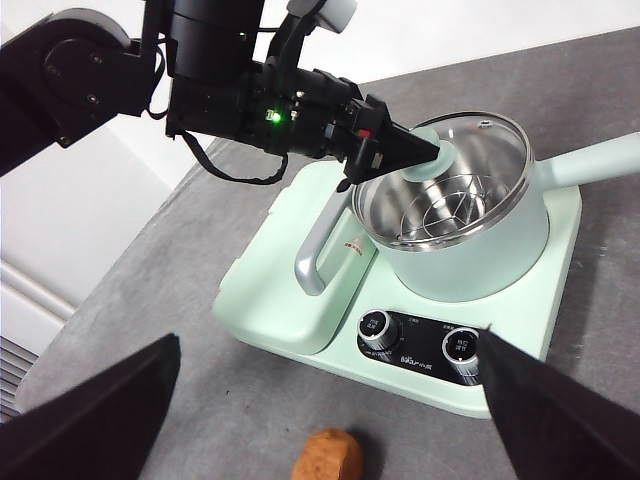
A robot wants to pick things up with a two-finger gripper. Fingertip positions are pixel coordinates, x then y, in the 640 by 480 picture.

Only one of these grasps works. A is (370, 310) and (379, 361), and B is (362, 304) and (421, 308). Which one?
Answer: A

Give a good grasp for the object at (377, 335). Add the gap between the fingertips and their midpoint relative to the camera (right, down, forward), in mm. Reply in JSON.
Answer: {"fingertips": [[353, 326], [411, 336]], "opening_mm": 64, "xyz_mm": [49, 86, 421]}

